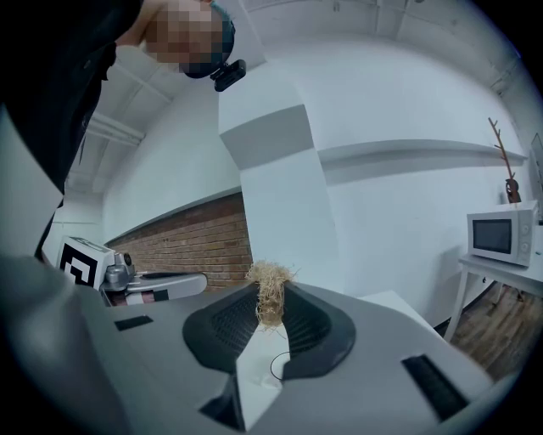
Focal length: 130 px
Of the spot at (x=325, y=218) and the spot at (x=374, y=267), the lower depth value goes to the spot at (x=325, y=218).
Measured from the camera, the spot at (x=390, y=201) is 58.1cm away.
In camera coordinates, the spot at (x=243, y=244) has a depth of 83.3cm.
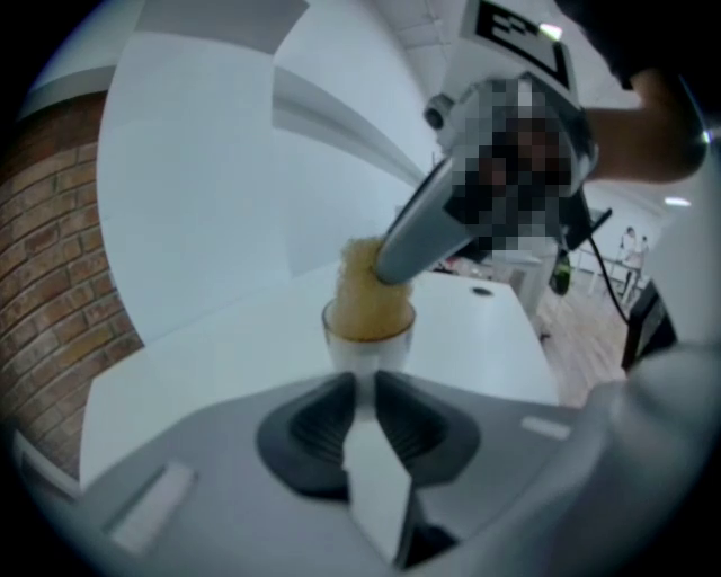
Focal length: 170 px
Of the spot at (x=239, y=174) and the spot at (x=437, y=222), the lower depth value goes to the spot at (x=437, y=222).
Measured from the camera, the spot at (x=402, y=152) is 118.9cm away.
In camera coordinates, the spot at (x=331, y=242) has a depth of 90.5cm.
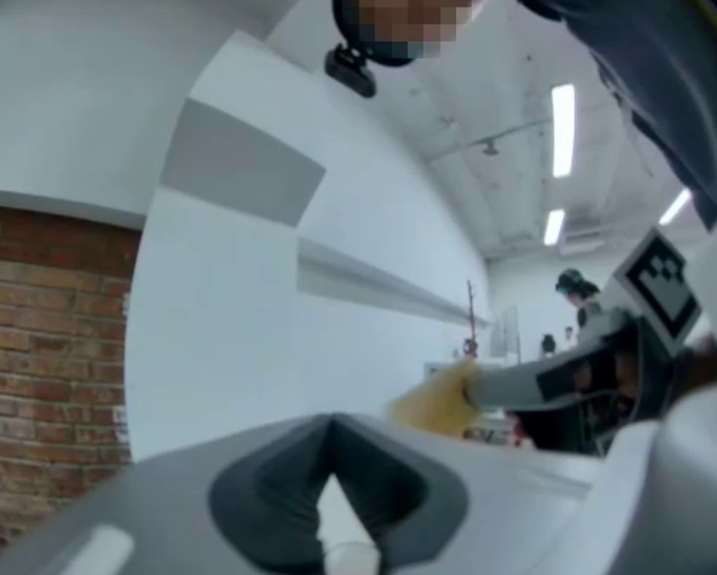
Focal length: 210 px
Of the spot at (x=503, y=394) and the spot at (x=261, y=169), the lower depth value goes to the spot at (x=503, y=394).
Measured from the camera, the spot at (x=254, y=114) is 40.6cm away.
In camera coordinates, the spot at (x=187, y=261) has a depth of 38.4cm.
